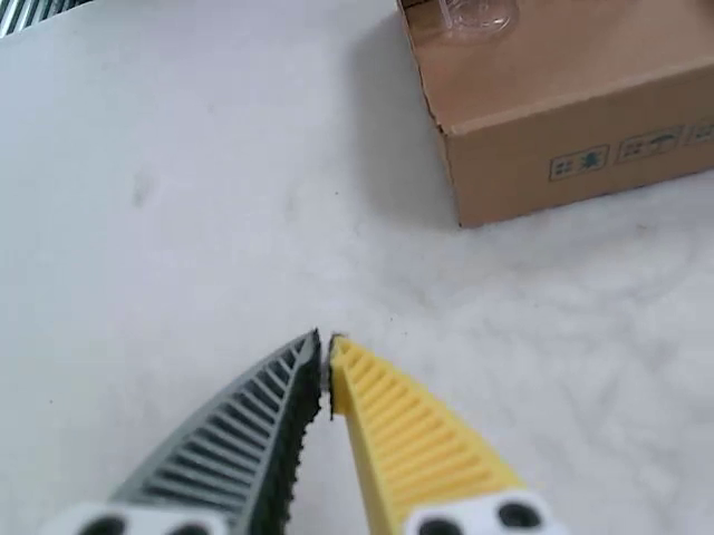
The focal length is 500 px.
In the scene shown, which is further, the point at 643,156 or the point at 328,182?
the point at 328,182

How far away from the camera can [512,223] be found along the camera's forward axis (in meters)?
0.190

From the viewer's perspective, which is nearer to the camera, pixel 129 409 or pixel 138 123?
pixel 129 409

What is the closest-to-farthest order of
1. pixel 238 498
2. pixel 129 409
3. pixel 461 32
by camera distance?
pixel 238 498 < pixel 129 409 < pixel 461 32

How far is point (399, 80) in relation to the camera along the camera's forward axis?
0.809 ft

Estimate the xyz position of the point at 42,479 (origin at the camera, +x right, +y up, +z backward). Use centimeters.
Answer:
(-12.0, -8.0, -19.2)

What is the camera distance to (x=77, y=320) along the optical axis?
0.227m

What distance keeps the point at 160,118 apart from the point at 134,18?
12.0 cm

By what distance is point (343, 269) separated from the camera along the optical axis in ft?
0.659

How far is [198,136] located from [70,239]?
82 millimetres

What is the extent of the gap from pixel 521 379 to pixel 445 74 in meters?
0.147

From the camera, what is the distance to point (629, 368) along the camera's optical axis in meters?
0.155

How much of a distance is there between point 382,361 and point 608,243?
10.2 cm

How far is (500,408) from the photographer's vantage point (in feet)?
0.522

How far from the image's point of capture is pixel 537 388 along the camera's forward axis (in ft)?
0.522

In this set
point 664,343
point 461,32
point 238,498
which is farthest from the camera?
point 461,32

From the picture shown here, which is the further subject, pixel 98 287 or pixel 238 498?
pixel 98 287

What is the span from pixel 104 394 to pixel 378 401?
0.469ft

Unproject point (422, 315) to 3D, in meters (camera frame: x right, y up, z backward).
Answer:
(0.023, -0.017, -0.181)

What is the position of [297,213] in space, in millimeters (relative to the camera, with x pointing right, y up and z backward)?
(-27, 25, -222)

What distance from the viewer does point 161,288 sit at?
0.222m

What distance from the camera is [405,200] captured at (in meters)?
0.210

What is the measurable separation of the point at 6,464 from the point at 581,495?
212 mm
